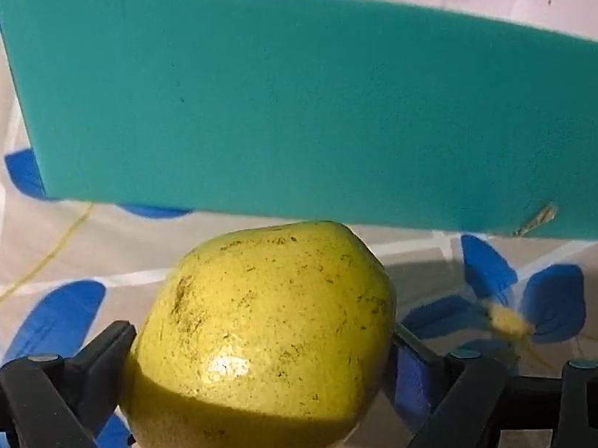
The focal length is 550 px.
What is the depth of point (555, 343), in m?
0.20
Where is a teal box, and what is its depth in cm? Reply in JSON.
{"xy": [426, 71], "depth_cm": 17.9}
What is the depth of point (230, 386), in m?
0.10
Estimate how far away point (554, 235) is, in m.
0.24
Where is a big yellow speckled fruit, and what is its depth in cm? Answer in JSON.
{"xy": [259, 352], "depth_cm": 10.2}
